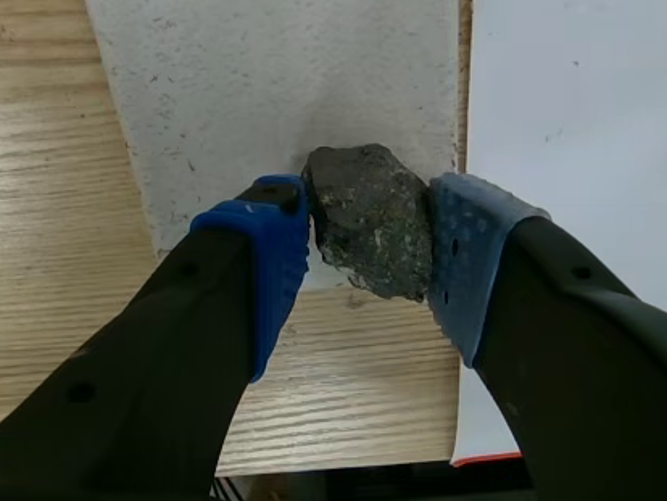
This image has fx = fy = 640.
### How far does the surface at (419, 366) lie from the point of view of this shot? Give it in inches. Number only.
6.4

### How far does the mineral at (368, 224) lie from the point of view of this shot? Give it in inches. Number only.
4.7

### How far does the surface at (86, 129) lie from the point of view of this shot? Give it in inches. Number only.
4.7

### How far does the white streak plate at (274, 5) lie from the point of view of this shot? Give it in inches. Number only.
3.8

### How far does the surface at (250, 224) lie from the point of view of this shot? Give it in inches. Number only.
4.2

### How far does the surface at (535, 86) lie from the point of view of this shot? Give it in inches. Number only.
4.7

